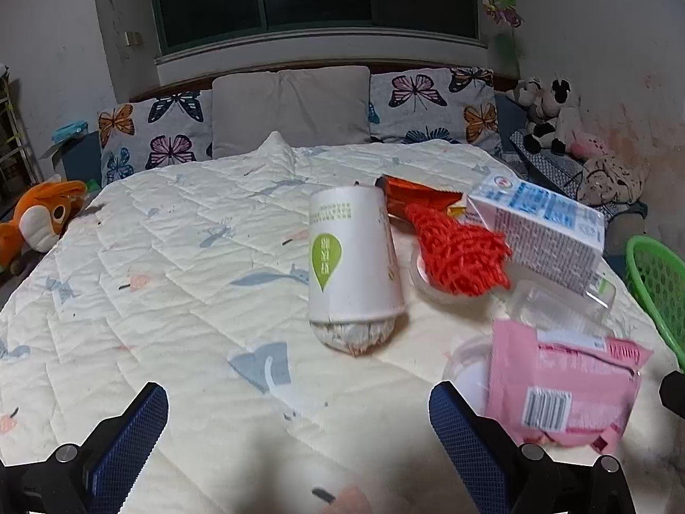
the white paper cup at 353,286 real-world length - 83 millimetres.
object width the white paper cup at 353,286 - 56 millimetres.
measured distance the pink wrapper at 567,388 to the white paper cup at 353,286 - 146 millimetres.
depth of the orange plush toy - 393 millimetres.
